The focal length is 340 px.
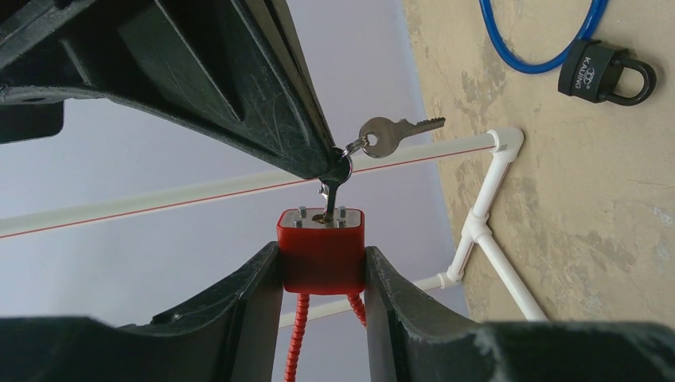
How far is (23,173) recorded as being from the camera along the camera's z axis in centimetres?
67.4

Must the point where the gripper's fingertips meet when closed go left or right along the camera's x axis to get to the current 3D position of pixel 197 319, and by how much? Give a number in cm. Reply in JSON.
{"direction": "left", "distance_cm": 2.2}

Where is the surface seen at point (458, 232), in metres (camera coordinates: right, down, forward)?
(0.250, 0.083, 0.736)

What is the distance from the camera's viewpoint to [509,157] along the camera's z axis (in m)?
0.50

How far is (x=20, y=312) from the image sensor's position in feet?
2.15

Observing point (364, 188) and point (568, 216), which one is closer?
point (568, 216)

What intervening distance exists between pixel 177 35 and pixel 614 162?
1.399 ft

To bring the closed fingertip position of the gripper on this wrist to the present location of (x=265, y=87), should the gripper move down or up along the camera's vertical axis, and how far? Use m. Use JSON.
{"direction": "up", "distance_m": 0.059}

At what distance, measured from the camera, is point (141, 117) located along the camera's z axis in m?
0.72

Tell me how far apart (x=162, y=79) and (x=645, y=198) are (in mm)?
426

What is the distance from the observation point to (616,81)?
342mm

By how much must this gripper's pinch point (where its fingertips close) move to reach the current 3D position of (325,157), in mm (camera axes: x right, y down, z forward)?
(2, -37, -30)

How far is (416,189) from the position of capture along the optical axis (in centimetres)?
80.0

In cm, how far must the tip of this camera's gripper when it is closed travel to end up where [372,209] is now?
63.5

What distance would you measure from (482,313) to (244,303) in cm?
71.5

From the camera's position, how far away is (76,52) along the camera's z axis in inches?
4.34

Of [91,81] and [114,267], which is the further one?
[114,267]

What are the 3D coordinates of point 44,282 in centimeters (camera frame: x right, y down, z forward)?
(-58.5, 17.5, 66.5)

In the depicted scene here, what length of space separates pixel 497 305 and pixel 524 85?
1.281 feet

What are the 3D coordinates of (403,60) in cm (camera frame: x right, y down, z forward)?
(15.0, -32.9, 83.8)

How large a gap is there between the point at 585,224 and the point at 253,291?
17.75 inches

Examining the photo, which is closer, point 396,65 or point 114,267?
point 114,267

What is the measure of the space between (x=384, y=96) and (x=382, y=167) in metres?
0.42

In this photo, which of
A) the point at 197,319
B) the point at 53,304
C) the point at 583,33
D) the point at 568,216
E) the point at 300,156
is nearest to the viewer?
the point at 197,319

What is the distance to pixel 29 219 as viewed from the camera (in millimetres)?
383

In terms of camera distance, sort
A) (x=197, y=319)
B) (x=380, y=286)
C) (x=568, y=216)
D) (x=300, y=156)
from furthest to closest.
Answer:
1. (x=568, y=216)
2. (x=300, y=156)
3. (x=380, y=286)
4. (x=197, y=319)

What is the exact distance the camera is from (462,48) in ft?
1.96
